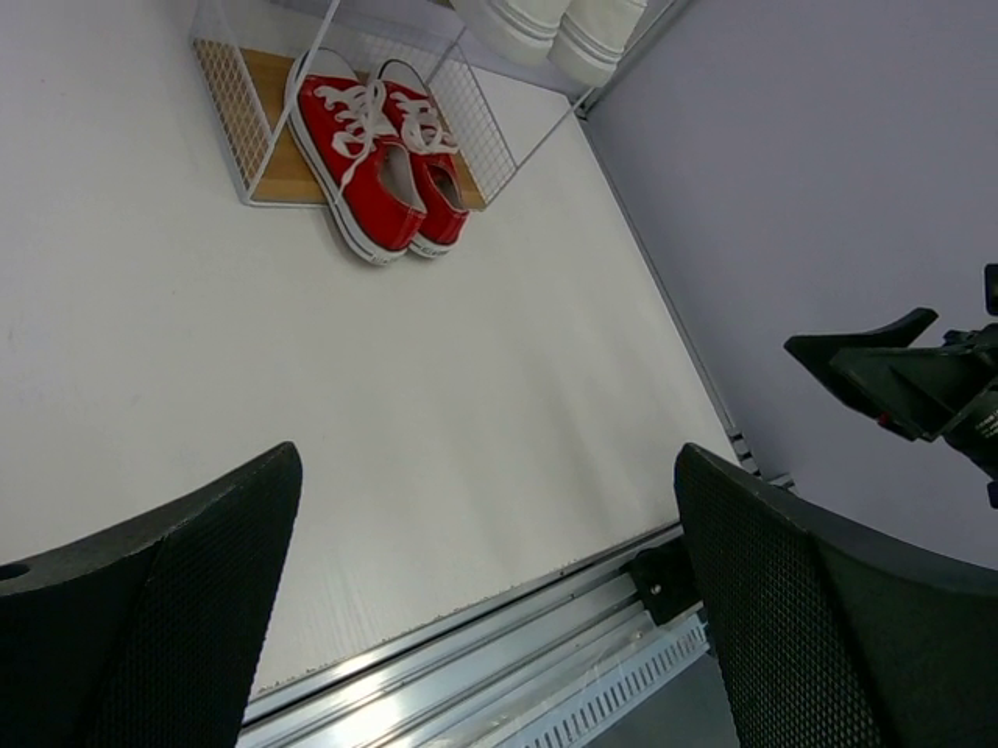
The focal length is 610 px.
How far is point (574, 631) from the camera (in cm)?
57.2
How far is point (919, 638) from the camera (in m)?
0.063
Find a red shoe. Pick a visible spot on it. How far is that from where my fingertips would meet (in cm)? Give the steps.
Where the fingertips would meet: at (486, 452), depth ≈ 14.9 cm
Red shoe: at (351, 147), depth ≈ 58.7 cm
Forward = object depth - fingertip depth = 58.7 - 14.9 = 43.8 cm
Right of the fingertips ≈ -14.0 cm
Down from the fingertips ≈ -24.0 cm
Straight-line distance = √(forward² + right² + down²) = √(43.8² + (-14.0)² + (-24.0)²) = 51.9 cm
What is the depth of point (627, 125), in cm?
106.2
